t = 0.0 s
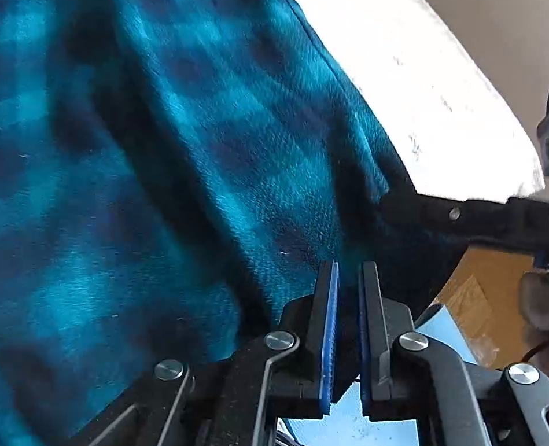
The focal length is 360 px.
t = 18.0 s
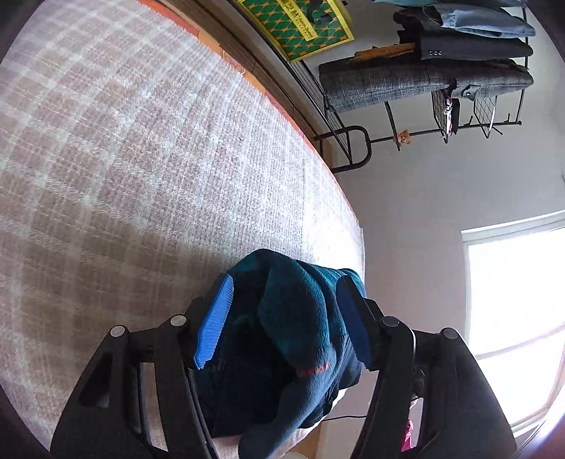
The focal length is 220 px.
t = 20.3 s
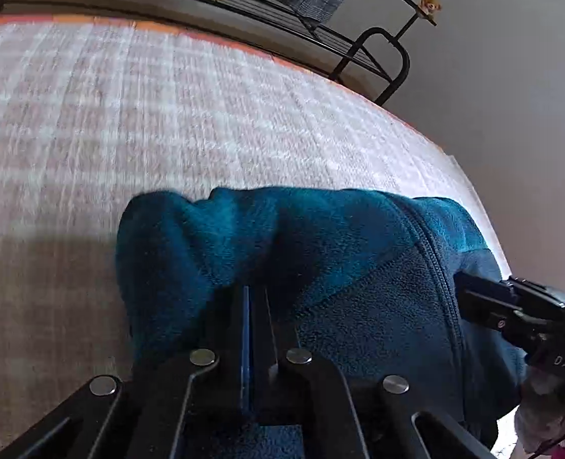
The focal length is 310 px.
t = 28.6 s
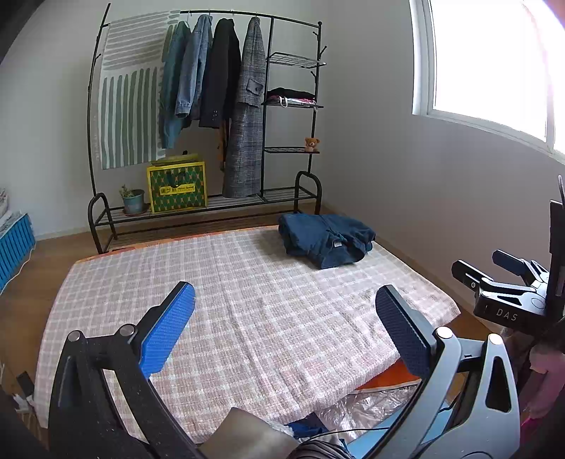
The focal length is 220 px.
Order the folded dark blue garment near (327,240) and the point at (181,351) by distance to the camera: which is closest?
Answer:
the point at (181,351)
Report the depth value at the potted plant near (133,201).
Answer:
about 99.1 cm
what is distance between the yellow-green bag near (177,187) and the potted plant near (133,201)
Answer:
about 27.3 cm
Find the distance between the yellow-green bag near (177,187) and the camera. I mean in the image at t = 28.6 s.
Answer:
about 106.5 cm
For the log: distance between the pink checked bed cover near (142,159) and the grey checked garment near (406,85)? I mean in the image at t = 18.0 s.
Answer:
about 83.9 cm
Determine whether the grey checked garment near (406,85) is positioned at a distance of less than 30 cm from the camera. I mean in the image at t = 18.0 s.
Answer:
no
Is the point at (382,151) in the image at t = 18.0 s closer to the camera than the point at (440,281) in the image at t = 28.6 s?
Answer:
no
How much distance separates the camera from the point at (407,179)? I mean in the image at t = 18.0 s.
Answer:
about 131.5 cm
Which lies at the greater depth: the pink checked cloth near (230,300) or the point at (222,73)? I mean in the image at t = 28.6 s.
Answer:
the point at (222,73)
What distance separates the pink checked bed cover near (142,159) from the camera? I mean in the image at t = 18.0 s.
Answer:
about 15.2 cm
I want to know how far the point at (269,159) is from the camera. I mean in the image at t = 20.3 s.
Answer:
about 27.7 cm
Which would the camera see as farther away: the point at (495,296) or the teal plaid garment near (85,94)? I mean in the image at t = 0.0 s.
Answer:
the point at (495,296)
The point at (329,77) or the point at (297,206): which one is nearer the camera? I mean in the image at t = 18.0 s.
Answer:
the point at (297,206)
